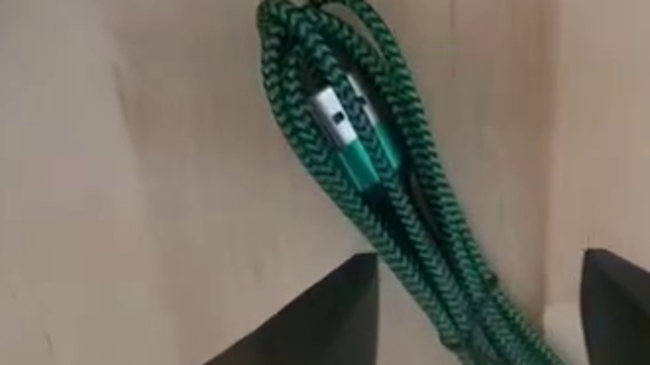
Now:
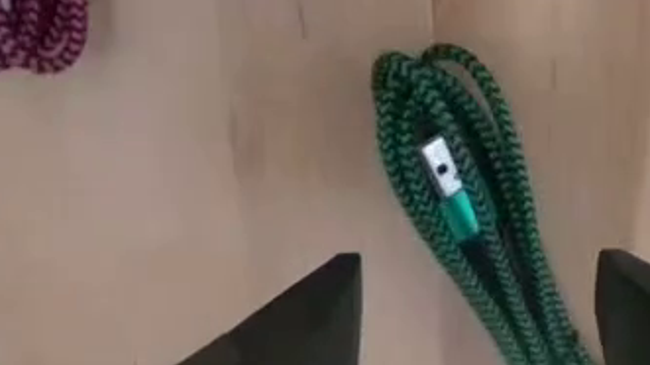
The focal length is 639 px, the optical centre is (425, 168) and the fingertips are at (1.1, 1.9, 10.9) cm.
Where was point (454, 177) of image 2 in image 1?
[349, 124]
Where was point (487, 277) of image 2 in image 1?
[392, 226]
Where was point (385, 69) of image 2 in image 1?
[267, 14]
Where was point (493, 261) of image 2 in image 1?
[396, 209]
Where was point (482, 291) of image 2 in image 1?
[388, 240]
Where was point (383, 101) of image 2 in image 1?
[267, 48]
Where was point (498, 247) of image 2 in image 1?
[399, 193]
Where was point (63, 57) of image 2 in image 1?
out of view
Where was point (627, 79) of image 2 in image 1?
[528, 16]
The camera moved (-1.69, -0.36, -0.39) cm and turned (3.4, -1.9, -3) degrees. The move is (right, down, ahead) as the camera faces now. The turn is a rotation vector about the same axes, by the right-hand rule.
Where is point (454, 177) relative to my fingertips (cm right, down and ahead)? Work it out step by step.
Match in image 1: (349, 124)
Lens distortion: small
Without the rotation = (349, 124) rotated by (-3.4, 1.9, 3) degrees = (372, 159)
Parallax in x = 372 - 454 = -82 px
Pixels from centre = 372 - 425 = -53 px
Depth = (focal length × move right - pixels from centre × move ahead) / parallax = (639 × (-1.69) - (-53) × (-0.39)) / (-82) = (-1079.91 - 20.67) / (-82) = -1100.58 / (-82) = 13.4 cm
Right of the camera = (x - centre x) × depth / focal length = (454 - 425) × 13.4 / 639 = 0.6 cm
Down from the camera = (y - centre y) × depth / focal length = (177 - 168) × 13.4 / 639 = 0.2 cm
From the fingertips = (right, down, depth) - fingertips = (0.6, 0.2, 13.4) - (1.1, 1.9, 10.9) = (-0.5, -1.7, 2.5) cm
Between the fingers? no
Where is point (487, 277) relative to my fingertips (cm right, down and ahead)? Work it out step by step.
Match in image 1: (392, 226)
Lens distortion: small
Without the rotation = (392, 226) rotated by (-3.4, 1.9, 3) degrees = (409, 263)
Parallax in x = 409 - 487 = -78 px
Pixels from centre = 409 - 425 = -16 px
Depth = (focal length × move right - pixels from centre × move ahead) / parallax = (639 × (-1.69) - (-16) × (-0.39)) / (-78) = (-1079.91 - 6.24) / (-78) = -1086.15 / (-78) = 13.9 cm
Right of the camera = (x - centre x) × depth / focal length = (487 - 425) × 13.9 / 639 = 1.3 cm
Down from the camera = (y - centre y) × depth / focal length = (277 - 168) × 13.9 / 639 = 2.4 cm
From the fingertips = (right, down, depth) - fingertips = (1.3, 2.4, 13.9) - (1.1, 1.9, 10.9) = (0.2, 0.5, 3.0) cm
Between the fingers? no
